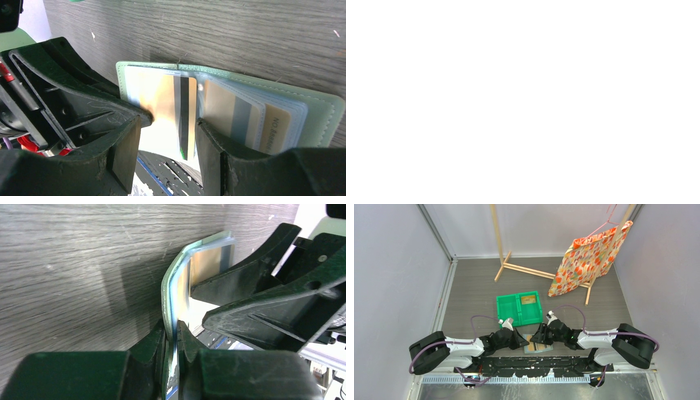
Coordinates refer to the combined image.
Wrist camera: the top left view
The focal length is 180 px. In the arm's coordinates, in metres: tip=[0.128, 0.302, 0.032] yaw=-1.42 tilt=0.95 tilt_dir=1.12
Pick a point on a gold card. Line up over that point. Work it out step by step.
Gold card: pixel (163, 98)
Where the gripper would land: (178, 116)
Error right in the picture ≈ -0.013 m
Error up in the picture ≈ 0.016 m
Picture right, in the arm's axes = (cos(yaw), sin(yaw)) = (cos(-1.42), sin(-1.42)) = (0.150, -0.989)
Picture up, in the arm's axes = (-sin(yaw), cos(yaw)) = (0.989, 0.150)
Move = error right · picture right + error up · picture up = -0.013 · (0.150, -0.989) + 0.016 · (0.989, 0.150) = (0.014, 0.015) m
New position = tip + move = (0.128, 0.302) + (0.014, 0.015) = (0.142, 0.317) m
Length of the move = √(0.014² + 0.015²) = 0.021 m
Lined up before the move (within 0.02 m)? 0.021 ≥ 0.02, so no
